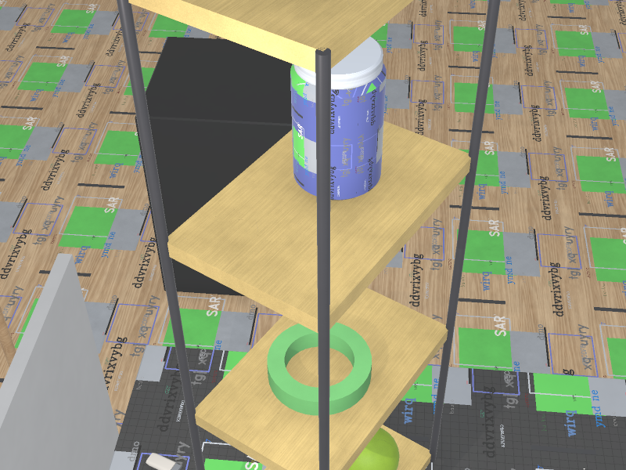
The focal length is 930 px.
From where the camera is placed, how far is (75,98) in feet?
11.102

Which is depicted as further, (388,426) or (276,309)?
(388,426)

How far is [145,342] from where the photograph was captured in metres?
2.537

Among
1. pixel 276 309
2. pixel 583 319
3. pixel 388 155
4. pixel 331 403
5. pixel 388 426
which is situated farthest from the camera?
pixel 583 319

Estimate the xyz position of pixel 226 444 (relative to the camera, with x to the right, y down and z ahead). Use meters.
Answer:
(-0.118, 0.287, 1.280)

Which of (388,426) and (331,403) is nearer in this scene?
(331,403)

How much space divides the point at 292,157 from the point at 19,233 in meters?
2.143

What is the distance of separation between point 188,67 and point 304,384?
1.545 meters

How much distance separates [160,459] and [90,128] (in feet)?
7.150

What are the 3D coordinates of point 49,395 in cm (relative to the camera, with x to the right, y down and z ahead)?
(-35.3, 21.5, 125.4)

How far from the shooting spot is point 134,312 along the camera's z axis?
2.616 metres

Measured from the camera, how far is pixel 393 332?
3.516 feet

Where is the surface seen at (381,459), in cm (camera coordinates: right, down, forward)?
(8.5, 28.0, 116.6)

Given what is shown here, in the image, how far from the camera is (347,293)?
77.3 cm

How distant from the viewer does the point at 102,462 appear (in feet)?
4.972

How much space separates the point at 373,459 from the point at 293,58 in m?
0.694

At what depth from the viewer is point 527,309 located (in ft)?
8.566

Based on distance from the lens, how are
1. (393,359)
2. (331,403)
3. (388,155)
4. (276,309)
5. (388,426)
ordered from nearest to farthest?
(276,309) → (388,155) → (331,403) → (393,359) → (388,426)

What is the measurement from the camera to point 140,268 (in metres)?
2.745

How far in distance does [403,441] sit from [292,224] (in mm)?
533

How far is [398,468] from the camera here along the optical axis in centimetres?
123.0

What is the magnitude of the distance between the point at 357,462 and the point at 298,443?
22.6cm
